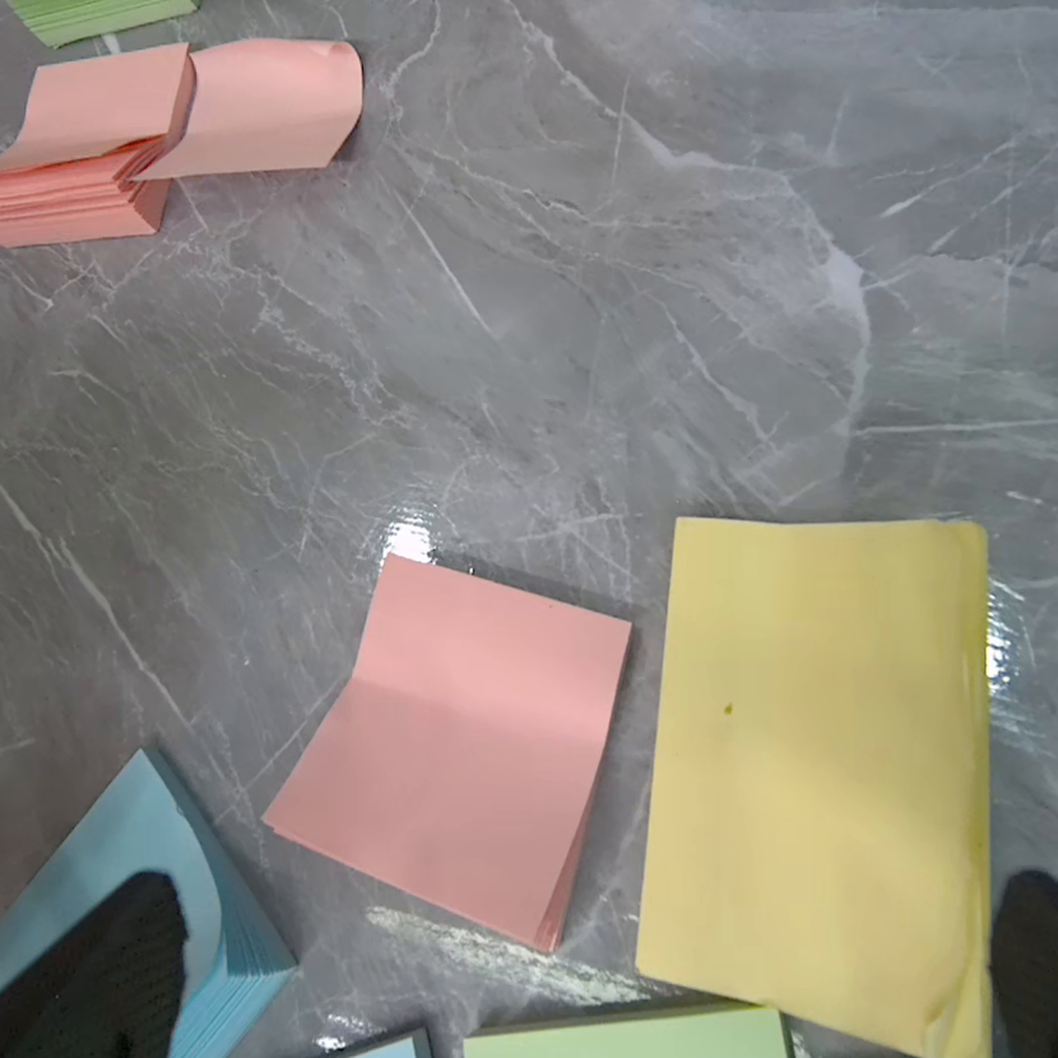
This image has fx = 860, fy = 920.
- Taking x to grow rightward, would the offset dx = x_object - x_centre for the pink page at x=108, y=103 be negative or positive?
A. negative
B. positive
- A. negative
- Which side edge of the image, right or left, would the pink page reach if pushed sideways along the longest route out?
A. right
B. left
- A. right
